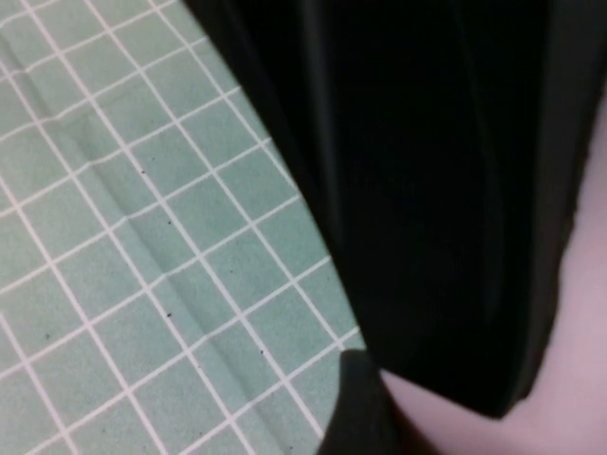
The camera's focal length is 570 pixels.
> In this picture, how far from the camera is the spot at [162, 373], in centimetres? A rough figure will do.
35 centimetres.
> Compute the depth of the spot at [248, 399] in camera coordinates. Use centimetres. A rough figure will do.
35 centimetres or so.
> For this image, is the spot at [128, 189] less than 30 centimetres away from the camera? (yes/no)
no
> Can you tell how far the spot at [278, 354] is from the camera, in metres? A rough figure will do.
I'd say 0.36 metres.
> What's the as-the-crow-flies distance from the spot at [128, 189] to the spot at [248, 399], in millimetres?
My estimate is 164 millimetres.
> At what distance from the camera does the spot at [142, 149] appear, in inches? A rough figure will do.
16 inches or so.
